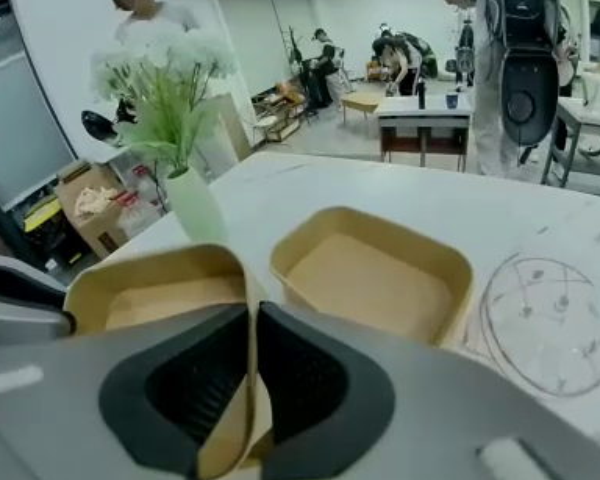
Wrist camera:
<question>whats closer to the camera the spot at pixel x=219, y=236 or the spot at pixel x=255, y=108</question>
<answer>spot at pixel x=219, y=236</answer>
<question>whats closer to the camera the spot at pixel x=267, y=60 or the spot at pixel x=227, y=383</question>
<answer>spot at pixel x=227, y=383</answer>
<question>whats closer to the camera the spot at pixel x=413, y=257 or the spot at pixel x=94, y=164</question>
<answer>spot at pixel x=413, y=257</answer>
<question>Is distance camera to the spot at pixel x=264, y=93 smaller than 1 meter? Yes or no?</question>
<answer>No.</answer>
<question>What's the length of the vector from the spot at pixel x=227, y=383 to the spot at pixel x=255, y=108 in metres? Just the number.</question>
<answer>3.8</answer>
